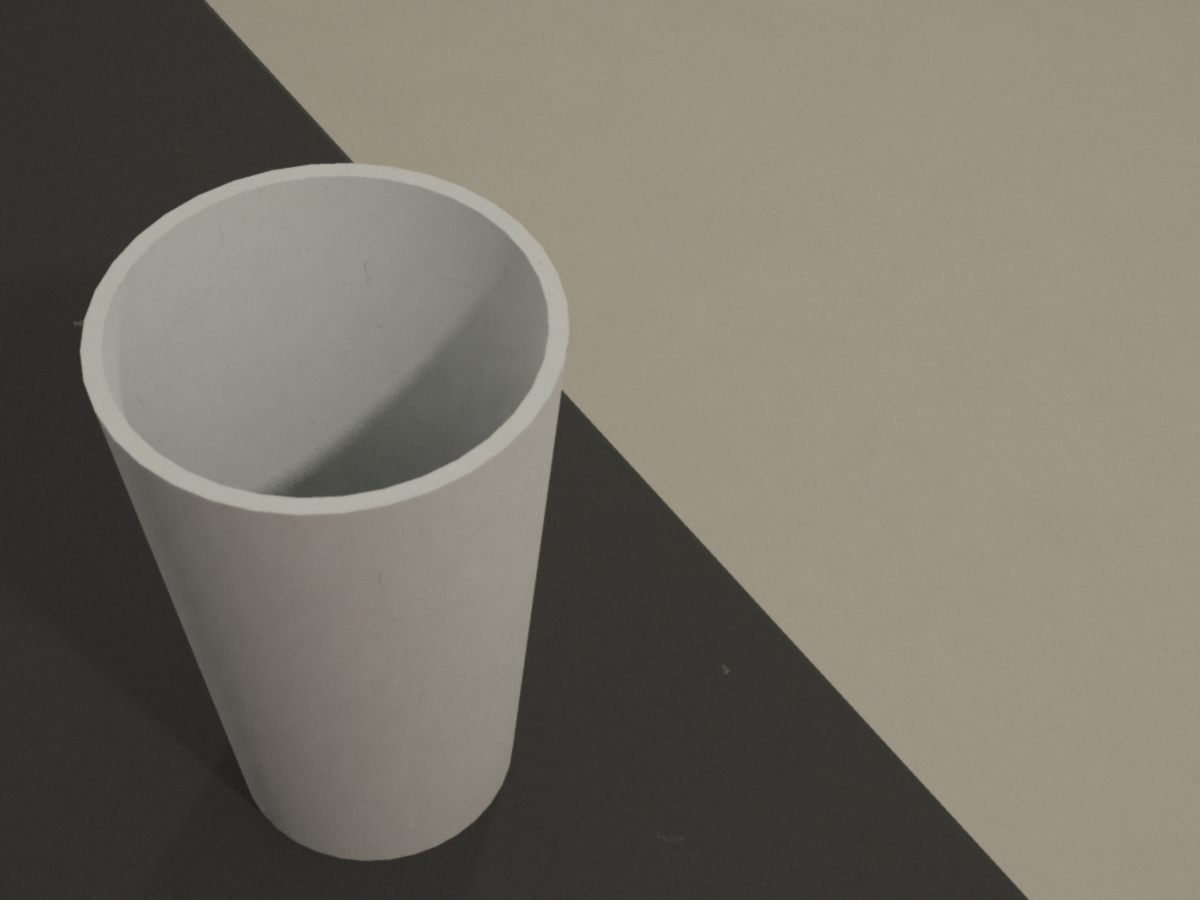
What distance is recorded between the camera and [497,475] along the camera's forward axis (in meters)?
0.32

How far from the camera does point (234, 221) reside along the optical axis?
35.2cm

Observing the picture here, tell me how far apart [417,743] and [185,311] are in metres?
0.08

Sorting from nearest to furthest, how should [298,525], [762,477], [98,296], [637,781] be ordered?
[298,525] → [98,296] → [637,781] → [762,477]

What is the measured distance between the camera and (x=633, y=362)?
1381 millimetres

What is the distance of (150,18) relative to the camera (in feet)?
1.82

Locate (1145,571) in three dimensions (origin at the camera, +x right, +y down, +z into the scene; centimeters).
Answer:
(31.6, 7.0, 127.6)

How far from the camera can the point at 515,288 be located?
1.141ft

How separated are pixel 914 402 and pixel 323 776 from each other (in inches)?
40.18

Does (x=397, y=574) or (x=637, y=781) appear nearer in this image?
(x=397, y=574)

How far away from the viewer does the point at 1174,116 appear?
153.9 cm

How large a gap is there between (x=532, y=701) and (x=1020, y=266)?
1071 millimetres

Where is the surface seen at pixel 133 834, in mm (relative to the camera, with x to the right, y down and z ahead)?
(-85, 70, 402)

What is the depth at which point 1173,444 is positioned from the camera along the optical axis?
1.34m

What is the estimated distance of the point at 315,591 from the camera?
0.32 m

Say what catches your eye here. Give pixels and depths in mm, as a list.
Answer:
- cup [339,396]: 384 mm

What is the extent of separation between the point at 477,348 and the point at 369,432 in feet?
0.11

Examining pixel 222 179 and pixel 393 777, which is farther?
pixel 222 179
